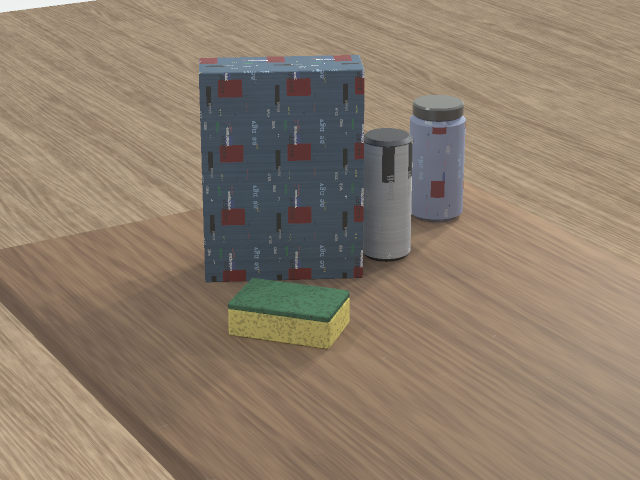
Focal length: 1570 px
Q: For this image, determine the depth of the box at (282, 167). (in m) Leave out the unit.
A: 1.57
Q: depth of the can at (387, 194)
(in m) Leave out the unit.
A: 1.63
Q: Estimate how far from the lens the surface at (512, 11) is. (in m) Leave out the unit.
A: 6.14
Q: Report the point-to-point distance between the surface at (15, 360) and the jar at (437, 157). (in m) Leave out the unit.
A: 1.77
